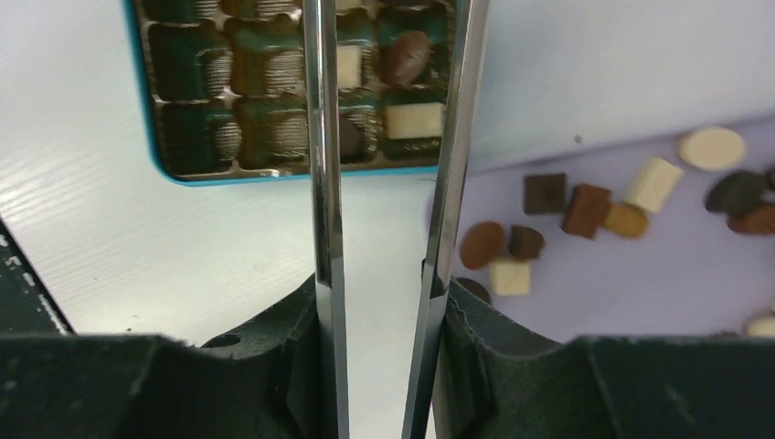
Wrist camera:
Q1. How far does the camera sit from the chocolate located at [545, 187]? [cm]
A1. 26 cm

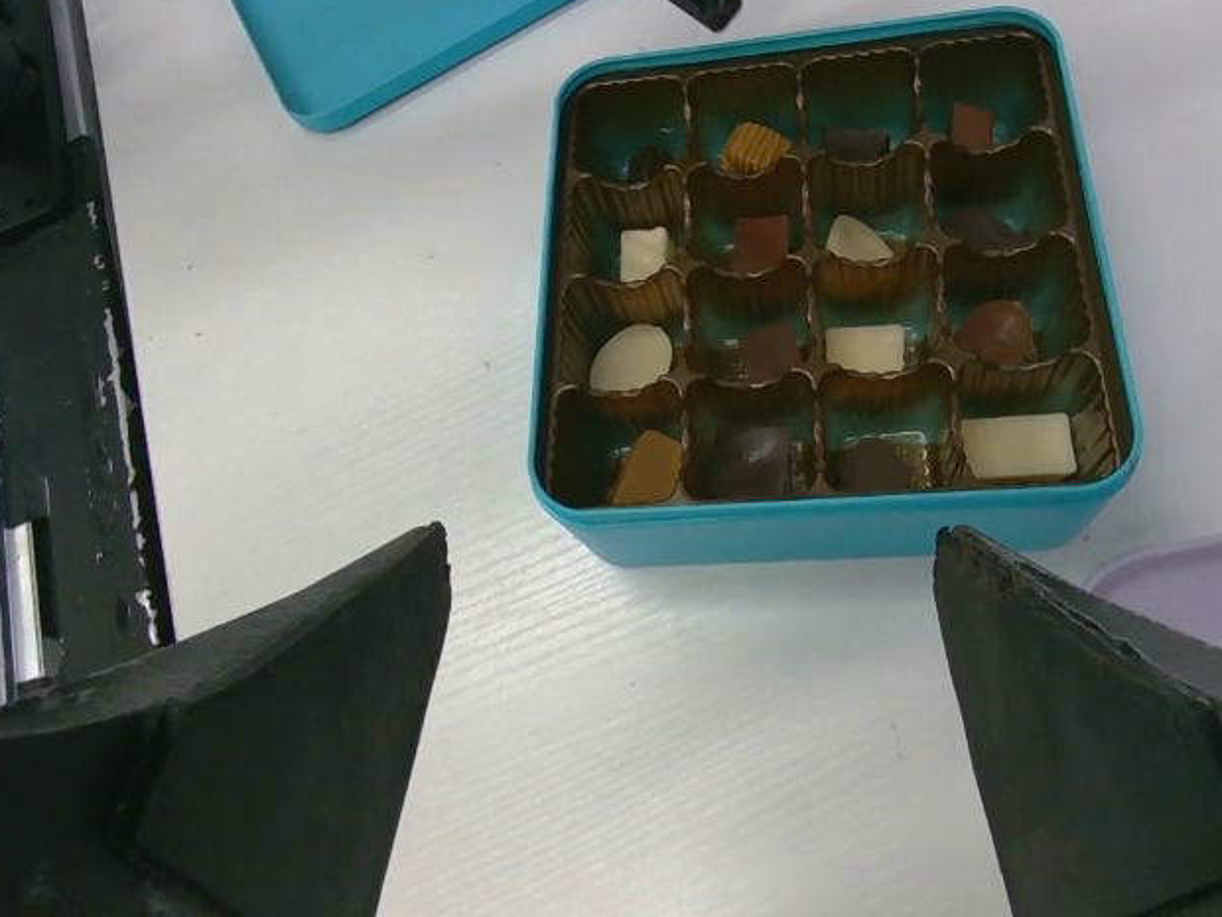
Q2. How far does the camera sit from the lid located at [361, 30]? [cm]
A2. 43 cm

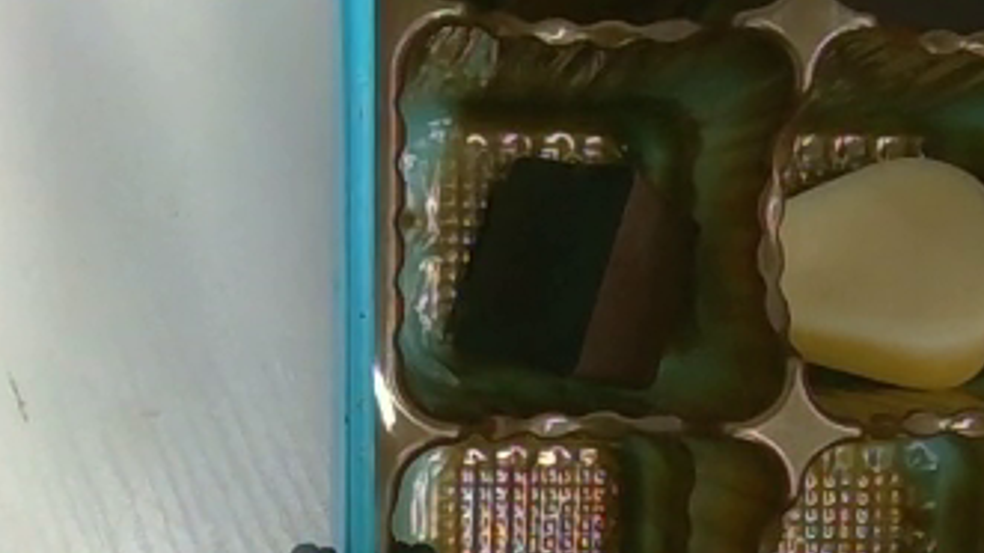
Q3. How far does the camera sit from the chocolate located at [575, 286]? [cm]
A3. 19 cm

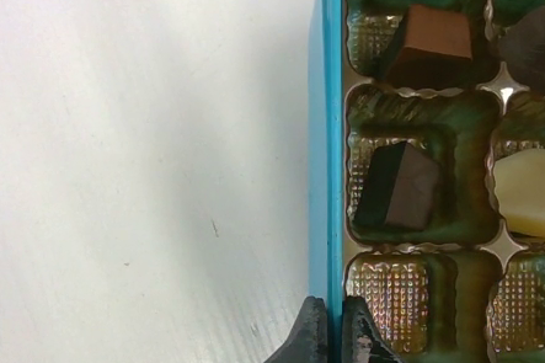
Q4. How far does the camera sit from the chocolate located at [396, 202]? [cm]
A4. 18 cm

